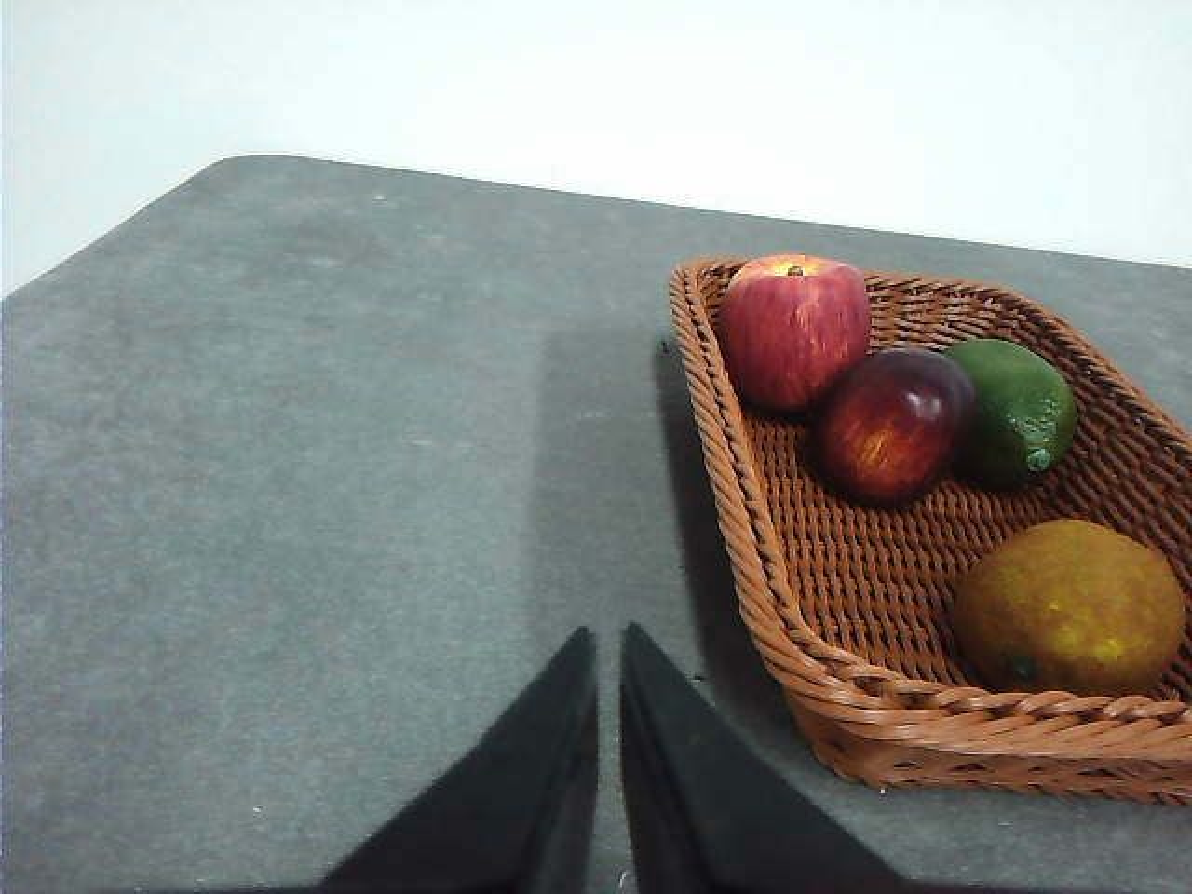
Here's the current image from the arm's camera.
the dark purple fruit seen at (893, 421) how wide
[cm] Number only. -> 6.8
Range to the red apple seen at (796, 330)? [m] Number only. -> 0.370
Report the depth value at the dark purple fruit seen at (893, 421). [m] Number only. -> 0.328
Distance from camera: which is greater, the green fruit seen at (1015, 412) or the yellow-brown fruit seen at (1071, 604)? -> green fruit
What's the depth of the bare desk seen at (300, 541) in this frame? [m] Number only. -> 0.312
